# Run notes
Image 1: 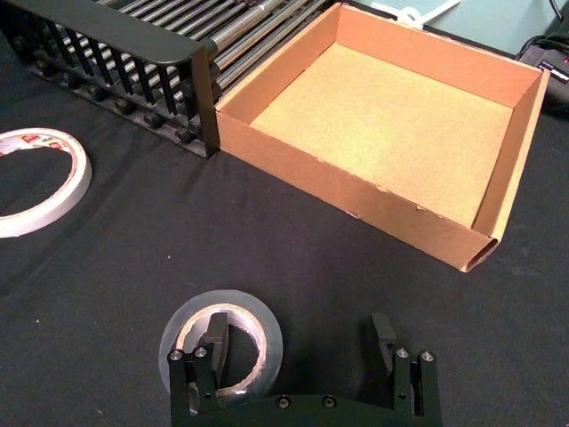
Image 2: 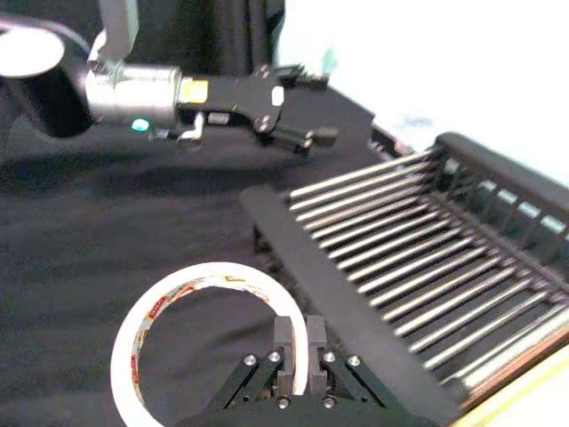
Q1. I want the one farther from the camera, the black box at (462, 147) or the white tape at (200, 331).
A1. That's the black box.

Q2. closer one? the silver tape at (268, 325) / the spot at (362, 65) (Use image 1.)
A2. It's the silver tape at (268, 325).

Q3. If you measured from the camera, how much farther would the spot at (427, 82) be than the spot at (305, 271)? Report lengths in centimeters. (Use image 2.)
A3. 30.7cm.

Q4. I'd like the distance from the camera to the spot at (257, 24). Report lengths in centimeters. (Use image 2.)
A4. It's 96.4cm away.

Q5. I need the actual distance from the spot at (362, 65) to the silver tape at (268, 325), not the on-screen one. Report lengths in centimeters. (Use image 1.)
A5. Straight line: 28.3cm.

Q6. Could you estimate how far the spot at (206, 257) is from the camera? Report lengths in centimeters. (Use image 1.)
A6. 21.8cm.

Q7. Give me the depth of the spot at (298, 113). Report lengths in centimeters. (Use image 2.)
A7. 63.0cm, roughly.

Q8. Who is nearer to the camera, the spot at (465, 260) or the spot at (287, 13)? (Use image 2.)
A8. Looks like the spot at (465, 260).

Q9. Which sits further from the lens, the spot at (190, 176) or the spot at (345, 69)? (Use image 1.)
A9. I'd go with the spot at (345, 69).

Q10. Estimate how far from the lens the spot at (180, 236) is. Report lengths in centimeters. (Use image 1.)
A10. About 22.6cm from the camera.

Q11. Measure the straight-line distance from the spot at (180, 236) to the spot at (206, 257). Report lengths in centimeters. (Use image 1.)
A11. It comes to 2.5cm.

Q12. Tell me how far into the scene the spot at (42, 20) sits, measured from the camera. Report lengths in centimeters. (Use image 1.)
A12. It's 27.6cm away.

